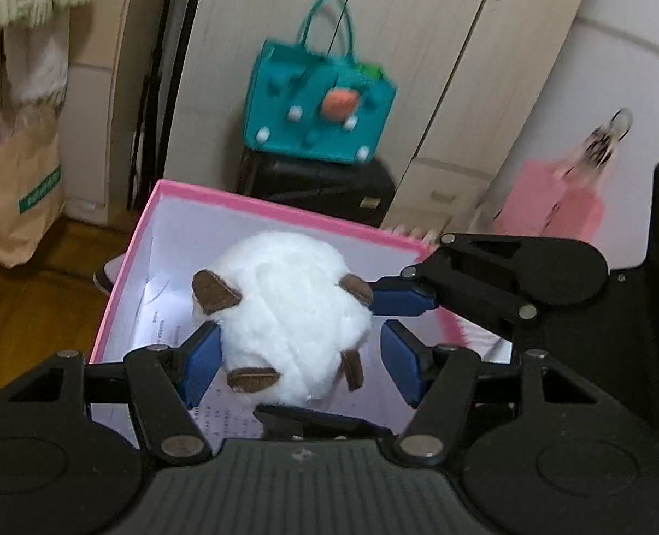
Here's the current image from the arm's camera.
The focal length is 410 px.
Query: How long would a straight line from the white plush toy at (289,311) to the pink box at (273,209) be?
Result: 0.140 m
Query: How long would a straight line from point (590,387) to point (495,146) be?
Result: 1.300 m
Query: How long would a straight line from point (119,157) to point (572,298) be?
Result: 1.255 m
